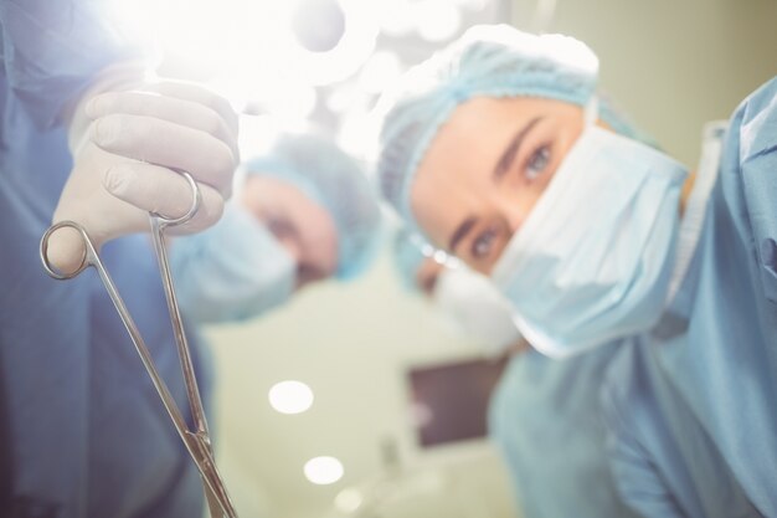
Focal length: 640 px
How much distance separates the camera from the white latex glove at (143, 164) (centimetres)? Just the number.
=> 33.0
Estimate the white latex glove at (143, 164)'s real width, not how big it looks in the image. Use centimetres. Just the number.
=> 8.8
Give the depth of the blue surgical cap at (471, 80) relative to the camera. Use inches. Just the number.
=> 21.1
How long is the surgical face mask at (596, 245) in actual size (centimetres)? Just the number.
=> 17.1
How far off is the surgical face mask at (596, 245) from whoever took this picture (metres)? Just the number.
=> 0.475
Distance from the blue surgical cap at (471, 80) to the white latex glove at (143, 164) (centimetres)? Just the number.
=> 30.0
